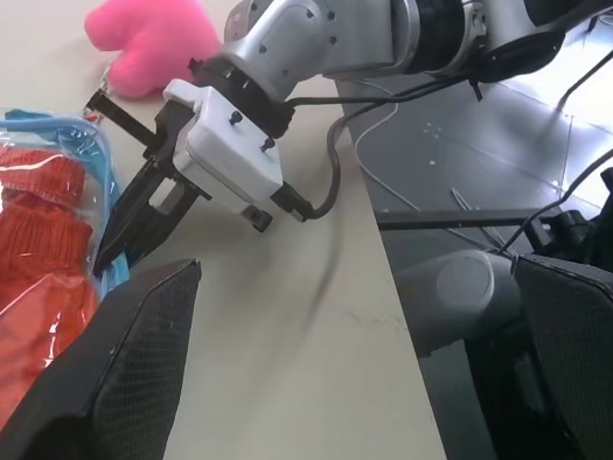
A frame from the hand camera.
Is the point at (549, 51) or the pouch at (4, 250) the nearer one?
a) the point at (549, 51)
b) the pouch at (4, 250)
b)
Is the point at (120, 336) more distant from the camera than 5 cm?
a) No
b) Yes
b)
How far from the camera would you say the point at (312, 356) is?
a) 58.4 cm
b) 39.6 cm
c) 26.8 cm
c)
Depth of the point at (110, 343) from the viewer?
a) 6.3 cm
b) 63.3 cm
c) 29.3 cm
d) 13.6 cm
a)
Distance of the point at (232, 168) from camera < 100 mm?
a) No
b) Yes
a)
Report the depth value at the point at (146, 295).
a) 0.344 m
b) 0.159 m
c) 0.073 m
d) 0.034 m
c)
